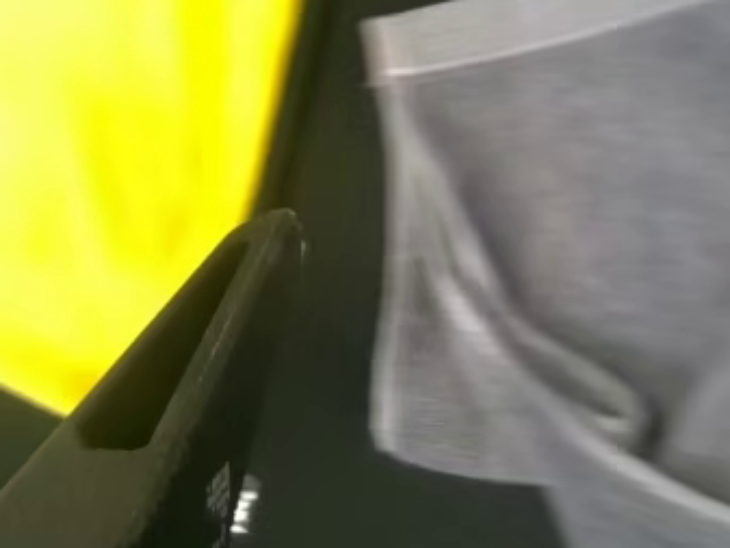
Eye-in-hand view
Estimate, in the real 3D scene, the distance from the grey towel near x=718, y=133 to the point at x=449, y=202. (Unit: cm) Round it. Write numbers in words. nine centimetres
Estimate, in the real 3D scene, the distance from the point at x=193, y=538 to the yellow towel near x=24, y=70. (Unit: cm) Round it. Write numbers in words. twenty-eight centimetres
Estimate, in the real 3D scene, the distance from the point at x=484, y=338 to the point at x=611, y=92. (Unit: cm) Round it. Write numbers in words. nine centimetres
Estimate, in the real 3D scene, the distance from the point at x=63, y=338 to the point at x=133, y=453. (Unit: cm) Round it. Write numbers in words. twenty-five centimetres
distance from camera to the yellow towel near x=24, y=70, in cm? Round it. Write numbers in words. thirty-two centimetres
